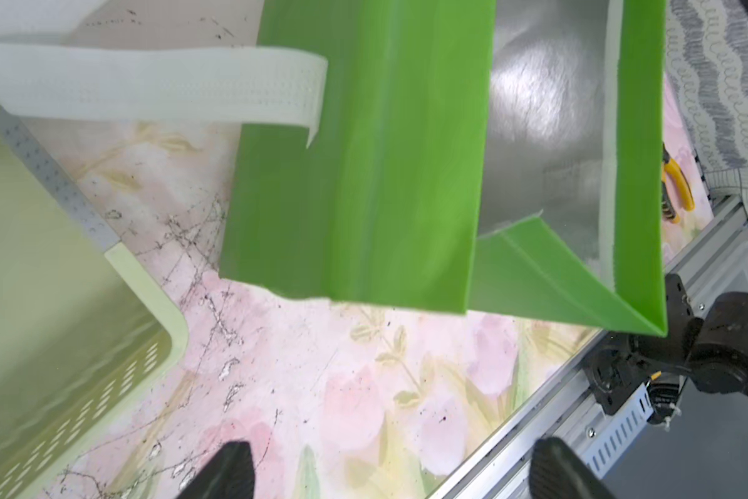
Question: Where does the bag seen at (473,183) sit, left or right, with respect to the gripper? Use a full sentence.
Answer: For alignment with the bag seen at (473,183), the direction of travel is right.

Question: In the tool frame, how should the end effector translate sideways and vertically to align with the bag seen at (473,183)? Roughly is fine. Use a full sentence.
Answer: Aligning the claw with the bag seen at (473,183) in the tool frame takes 2 cm to the right and 5 cm up.

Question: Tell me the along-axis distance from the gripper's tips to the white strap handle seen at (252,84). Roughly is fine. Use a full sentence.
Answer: Looking down the gripper's axis, the fingertips are behind the white strap handle seen at (252,84) by 9 cm.

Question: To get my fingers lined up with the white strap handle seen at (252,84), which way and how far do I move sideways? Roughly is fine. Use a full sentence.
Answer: I need to move sideways to line up with the white strap handle seen at (252,84), and the move is 5 cm to the left.

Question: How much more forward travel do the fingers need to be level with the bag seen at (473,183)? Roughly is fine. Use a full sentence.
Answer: To be level with the bag seen at (473,183), the gripper must still advance 3 cm.

